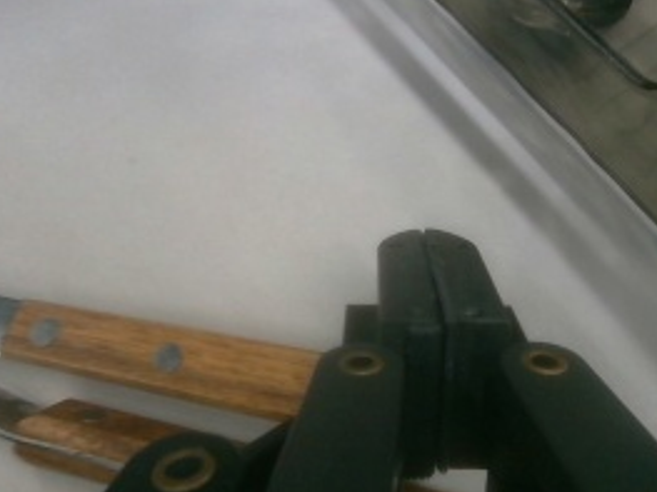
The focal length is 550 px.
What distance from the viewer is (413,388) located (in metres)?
0.076

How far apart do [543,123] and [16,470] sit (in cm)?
14.9

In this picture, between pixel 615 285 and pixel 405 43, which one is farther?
pixel 405 43

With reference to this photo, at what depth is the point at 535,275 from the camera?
0.419ft

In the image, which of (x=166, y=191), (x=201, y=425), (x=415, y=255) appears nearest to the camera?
(x=415, y=255)

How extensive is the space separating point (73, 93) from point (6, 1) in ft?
0.137

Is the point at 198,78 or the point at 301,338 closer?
the point at 301,338

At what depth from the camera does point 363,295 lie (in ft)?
0.423

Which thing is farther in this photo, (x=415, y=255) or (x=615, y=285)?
(x=615, y=285)

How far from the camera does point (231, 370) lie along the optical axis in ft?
0.373

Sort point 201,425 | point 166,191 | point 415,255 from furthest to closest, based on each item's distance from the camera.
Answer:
point 166,191
point 201,425
point 415,255

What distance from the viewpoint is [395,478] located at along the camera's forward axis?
5.3 cm

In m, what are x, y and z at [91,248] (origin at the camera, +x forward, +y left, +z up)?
(0.137, 0.057, -0.001)

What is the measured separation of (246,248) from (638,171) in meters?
0.096

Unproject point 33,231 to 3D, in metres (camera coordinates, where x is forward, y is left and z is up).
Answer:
(0.140, 0.072, 0.004)

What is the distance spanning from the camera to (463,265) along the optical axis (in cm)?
8.9

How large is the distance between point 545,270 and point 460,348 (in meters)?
0.064

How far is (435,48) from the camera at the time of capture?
0.500ft

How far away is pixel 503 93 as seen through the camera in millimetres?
146

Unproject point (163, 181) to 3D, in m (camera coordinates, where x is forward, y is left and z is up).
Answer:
(0.143, 0.042, 0.017)

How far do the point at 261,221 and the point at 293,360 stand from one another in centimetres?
3.9

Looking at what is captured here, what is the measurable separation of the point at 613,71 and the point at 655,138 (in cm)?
1.7

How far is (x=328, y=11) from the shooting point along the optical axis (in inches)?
6.28
